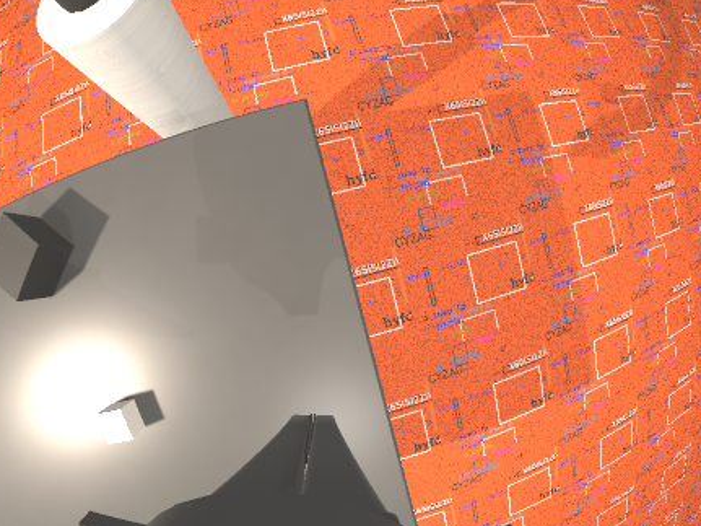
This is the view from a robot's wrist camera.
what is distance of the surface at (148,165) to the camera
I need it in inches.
Depth: 7.8 in.
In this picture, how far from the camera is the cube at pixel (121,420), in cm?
It's roughly 17.8 cm from the lens.
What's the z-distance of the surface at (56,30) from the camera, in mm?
Close to 170 mm.
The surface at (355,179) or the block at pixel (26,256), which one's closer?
The block at pixel (26,256) is closer.
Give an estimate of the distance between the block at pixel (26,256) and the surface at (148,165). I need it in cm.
Around 8.7 cm.
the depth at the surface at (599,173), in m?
1.067 m, roughly.
